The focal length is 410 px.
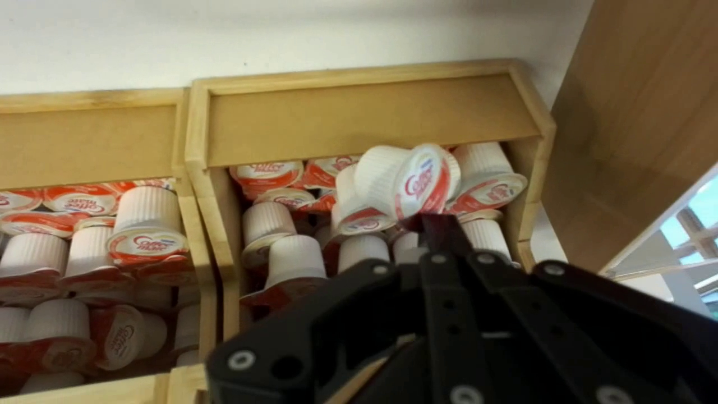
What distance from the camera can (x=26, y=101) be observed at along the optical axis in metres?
0.18

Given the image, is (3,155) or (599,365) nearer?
(599,365)

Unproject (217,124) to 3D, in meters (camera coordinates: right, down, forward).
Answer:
(-0.063, -0.034, 0.180)

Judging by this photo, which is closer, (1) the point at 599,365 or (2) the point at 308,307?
(1) the point at 599,365

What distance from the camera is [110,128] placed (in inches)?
7.29

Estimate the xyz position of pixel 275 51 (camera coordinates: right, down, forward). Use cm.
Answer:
(-3.9, -6.9, 18.7)

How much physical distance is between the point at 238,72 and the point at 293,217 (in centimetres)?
8.0

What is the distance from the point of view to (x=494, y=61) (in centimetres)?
21.1

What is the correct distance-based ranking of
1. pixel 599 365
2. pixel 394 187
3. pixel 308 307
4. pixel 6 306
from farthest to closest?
pixel 6 306 > pixel 394 187 > pixel 308 307 > pixel 599 365

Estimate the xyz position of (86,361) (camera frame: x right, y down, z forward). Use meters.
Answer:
(-0.151, 0.087, 0.226)

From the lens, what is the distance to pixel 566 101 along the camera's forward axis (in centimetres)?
23.3

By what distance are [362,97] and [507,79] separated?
3.05 inches

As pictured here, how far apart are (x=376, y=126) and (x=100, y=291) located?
0.18 m

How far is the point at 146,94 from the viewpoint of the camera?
0.19m

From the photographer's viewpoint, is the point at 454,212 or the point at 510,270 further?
the point at 454,212

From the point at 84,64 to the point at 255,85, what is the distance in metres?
0.07

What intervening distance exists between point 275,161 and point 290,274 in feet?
0.20

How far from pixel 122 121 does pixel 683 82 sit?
0.756ft

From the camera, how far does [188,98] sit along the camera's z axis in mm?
193

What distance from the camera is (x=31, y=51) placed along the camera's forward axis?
169 mm

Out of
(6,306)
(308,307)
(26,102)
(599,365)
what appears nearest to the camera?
(599,365)

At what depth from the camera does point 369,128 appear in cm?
18.4

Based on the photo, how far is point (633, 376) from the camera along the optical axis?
74 millimetres
